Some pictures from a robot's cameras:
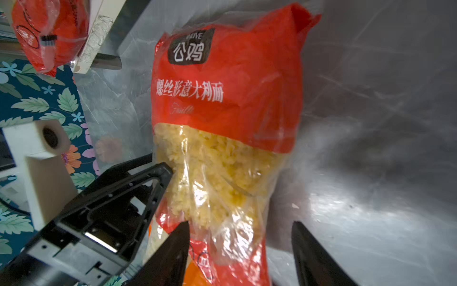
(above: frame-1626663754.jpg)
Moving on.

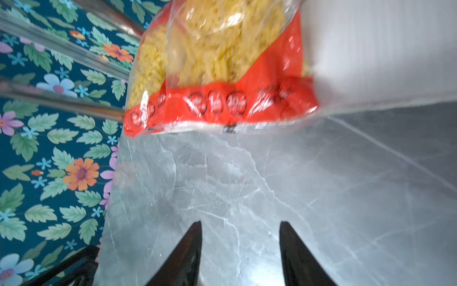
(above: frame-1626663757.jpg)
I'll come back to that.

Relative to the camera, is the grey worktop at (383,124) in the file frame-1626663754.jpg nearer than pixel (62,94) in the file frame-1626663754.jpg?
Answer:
Yes.
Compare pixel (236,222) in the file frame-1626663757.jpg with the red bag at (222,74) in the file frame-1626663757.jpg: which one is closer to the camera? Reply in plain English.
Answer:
That's the red bag at (222,74) in the file frame-1626663757.jpg.
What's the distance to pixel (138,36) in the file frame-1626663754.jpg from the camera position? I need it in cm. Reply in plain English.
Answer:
Roughly 24.8 cm.
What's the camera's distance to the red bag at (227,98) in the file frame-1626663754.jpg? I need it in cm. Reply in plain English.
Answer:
Depth: 10.5 cm.
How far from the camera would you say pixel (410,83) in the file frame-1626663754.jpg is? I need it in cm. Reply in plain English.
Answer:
Around 8.9 cm.
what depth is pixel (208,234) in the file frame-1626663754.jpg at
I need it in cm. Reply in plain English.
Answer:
The camera is 13.0 cm from pixel (208,234) in the file frame-1626663754.jpg.
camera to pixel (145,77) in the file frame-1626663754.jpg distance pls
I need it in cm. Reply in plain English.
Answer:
It's 25.6 cm away.
